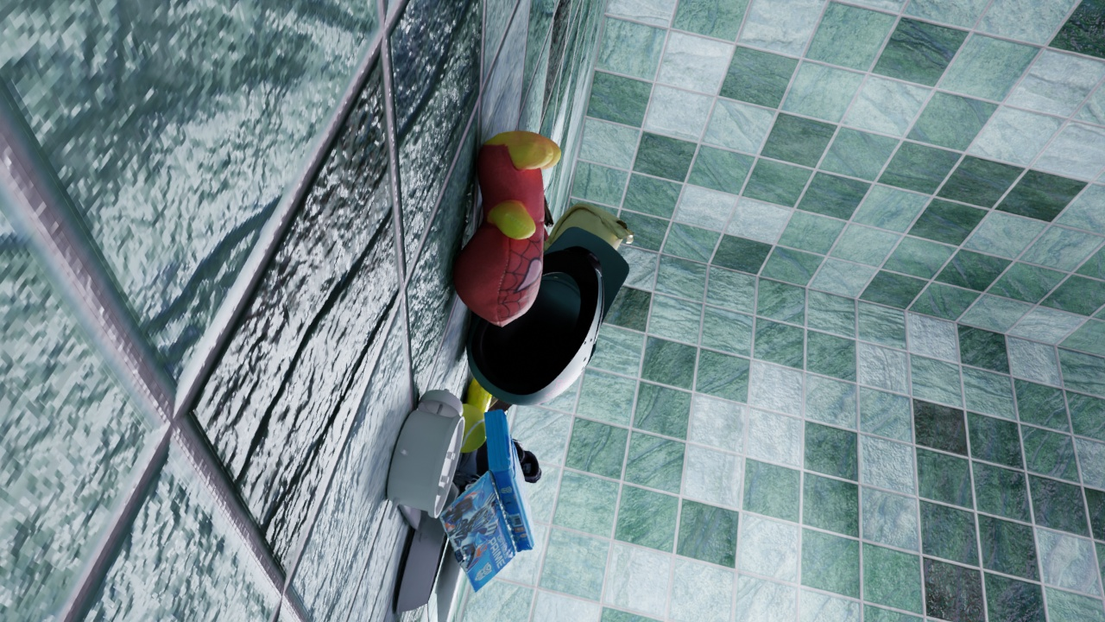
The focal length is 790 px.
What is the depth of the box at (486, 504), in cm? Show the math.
Edges: (500, 411), (476, 590)
Actual span: about 24.5 cm
Span in the image = sqrt((500 - 476)^2 + (590 - 411)^2) = 181 px
Distance = focal length * actual span / span in the image = 790 * 24.5 / 181 = 106.9 cm
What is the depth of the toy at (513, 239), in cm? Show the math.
Edges: (527, 131), (489, 322)
Actual span: about 21.6 cm
Span in the image = sqrt((527 - 489)^2 + (322 - 131)^2) = 195 px
Distance = focal length * actual span / span in the image = 790 * 21.6 / 195 = 87.5 cm
